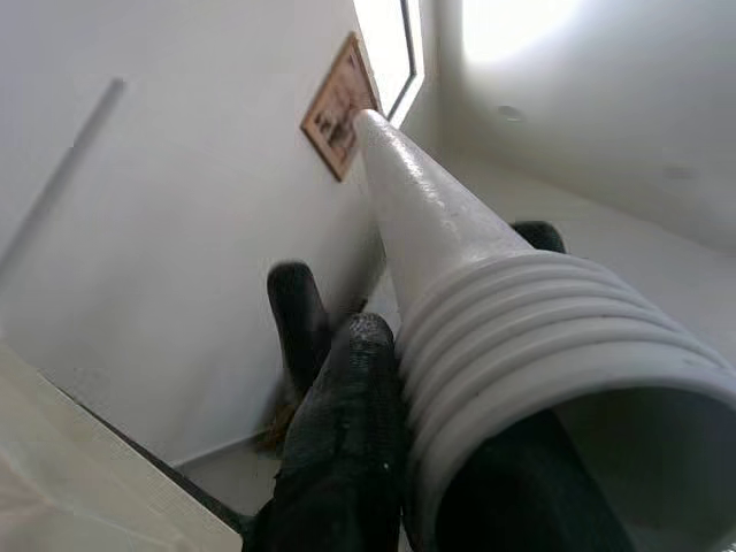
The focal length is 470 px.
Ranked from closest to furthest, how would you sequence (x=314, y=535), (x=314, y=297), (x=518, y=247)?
(x=314, y=535) < (x=518, y=247) < (x=314, y=297)

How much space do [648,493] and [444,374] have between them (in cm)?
3.8

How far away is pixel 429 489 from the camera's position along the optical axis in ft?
0.20

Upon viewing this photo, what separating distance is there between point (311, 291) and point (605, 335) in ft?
0.33

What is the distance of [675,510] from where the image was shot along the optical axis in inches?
2.75

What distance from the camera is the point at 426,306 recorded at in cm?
7.4

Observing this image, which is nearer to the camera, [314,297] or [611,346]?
[611,346]

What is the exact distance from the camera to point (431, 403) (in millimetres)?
63

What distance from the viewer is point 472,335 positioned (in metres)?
0.06

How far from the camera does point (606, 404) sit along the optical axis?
0.07m

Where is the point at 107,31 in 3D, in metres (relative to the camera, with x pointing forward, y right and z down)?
(0.807, -0.456, -0.421)

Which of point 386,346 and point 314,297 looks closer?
point 386,346

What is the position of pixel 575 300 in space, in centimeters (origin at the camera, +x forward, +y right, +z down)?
(6.5, 2.8, 0.4)

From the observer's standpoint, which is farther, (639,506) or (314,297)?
(314,297)

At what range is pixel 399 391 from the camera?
6.8cm

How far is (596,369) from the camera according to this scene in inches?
2.50

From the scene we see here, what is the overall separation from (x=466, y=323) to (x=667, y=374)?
3.0 cm

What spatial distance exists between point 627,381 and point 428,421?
0.091 feet

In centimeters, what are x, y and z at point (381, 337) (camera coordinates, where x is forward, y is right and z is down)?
(7.4, 0.2, 1.0)

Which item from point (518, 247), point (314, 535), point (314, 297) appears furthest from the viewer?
point (314, 297)

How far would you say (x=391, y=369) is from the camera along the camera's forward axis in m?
0.07

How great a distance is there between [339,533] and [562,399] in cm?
3.3
